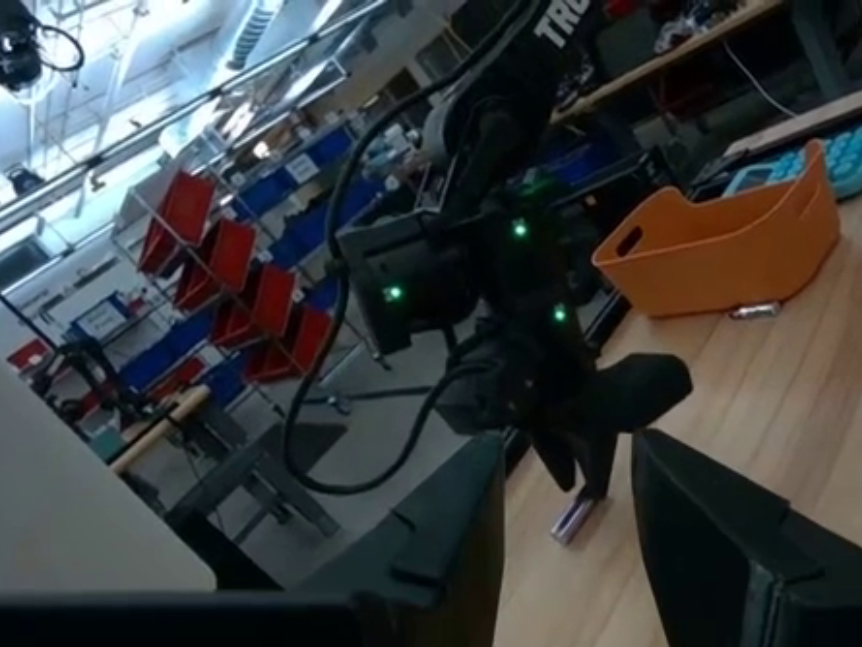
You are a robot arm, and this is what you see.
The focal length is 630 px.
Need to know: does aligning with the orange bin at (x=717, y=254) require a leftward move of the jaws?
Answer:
no
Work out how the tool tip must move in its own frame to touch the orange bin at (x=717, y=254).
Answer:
16.1 centimetres to the right, 4.2 centimetres down, 40.9 centimetres forward
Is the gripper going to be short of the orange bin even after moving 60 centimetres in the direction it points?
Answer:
no
